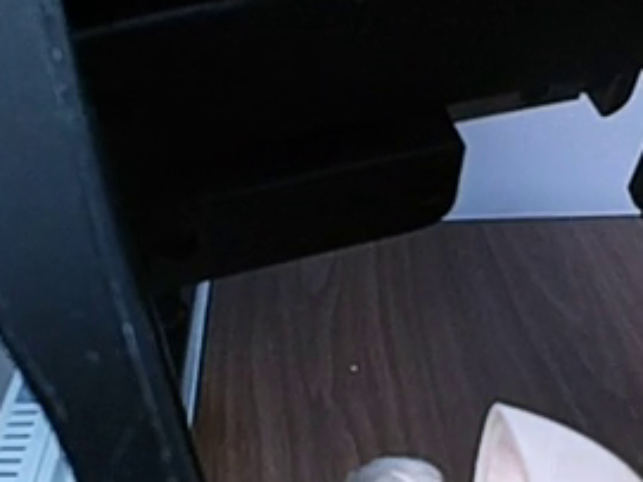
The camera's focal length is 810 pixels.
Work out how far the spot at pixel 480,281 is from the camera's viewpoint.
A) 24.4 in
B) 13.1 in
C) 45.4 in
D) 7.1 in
A
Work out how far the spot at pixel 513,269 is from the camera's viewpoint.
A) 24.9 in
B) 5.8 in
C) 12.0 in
A
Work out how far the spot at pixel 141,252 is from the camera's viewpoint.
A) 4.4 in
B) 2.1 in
A
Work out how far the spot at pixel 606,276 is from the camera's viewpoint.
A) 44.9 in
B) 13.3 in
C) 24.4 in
C
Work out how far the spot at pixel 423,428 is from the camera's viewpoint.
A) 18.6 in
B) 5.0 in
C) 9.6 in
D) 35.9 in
A
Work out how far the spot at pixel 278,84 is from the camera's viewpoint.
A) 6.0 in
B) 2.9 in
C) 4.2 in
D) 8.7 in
C
